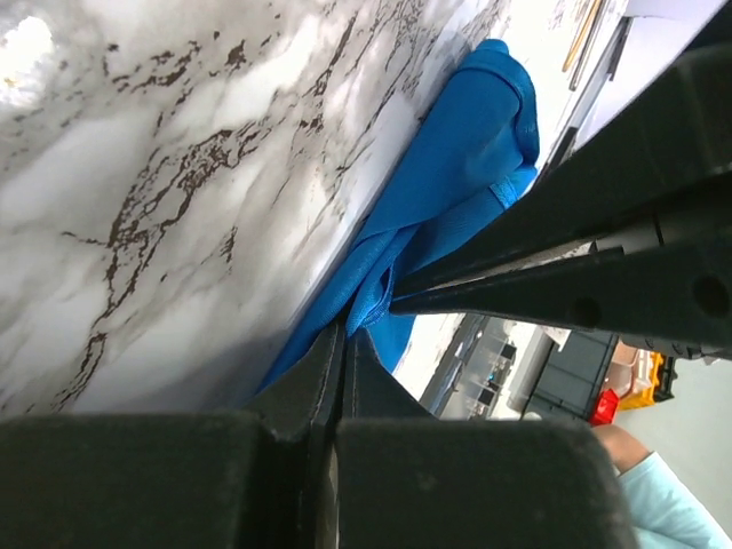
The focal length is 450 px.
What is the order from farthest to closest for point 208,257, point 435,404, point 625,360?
point 625,360 > point 435,404 > point 208,257

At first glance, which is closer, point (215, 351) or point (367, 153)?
point (215, 351)

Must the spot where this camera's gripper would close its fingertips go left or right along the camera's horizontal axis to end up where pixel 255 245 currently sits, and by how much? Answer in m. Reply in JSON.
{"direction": "left", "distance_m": 0.019}

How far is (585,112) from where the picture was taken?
590mm

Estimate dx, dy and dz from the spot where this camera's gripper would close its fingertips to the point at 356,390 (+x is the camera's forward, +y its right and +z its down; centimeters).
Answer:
(-6.1, 0.4, 0.3)

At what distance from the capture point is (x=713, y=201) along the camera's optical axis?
0.290 feet

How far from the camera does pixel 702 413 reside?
7.540 feet

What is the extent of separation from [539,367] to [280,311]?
245.0 cm

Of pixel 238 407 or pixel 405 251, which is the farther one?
pixel 405 251

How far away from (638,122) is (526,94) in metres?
0.087

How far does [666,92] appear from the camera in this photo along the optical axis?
0.079 meters

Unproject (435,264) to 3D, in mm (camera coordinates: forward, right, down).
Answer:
(150, 22, -5)

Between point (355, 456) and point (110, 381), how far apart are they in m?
0.064

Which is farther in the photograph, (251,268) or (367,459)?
(251,268)

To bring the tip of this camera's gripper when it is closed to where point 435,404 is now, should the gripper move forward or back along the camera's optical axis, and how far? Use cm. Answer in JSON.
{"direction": "forward", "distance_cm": 28.2}

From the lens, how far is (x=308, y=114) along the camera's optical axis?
99 mm

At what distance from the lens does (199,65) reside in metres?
0.071

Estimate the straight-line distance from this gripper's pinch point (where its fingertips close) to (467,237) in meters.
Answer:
0.062

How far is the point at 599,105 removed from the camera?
0.716 metres

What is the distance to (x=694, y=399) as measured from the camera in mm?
2328

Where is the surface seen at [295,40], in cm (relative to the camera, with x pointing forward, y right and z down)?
(8.7, -1.4, -4.7)

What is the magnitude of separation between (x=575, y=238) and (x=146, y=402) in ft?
0.339

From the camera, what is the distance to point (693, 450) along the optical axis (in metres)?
2.249

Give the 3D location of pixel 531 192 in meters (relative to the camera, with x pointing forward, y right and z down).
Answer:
(0.118, 0.043, -0.023)

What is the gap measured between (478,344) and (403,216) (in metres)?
0.425

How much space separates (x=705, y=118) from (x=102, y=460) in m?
0.095

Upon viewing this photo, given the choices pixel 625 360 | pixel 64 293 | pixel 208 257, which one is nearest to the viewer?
pixel 64 293
